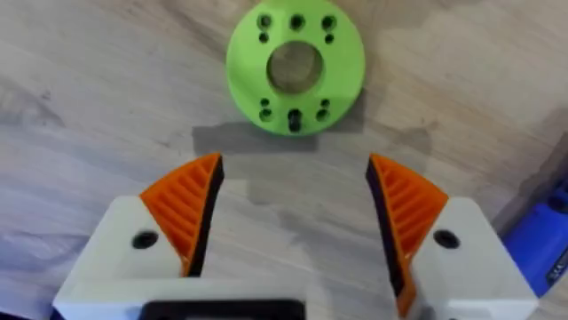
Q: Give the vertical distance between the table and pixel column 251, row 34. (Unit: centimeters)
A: 2.2 cm
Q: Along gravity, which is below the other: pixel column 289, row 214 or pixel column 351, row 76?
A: pixel column 289, row 214
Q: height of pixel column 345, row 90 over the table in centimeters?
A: 2.1 cm
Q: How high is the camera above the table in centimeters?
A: 23.1 cm
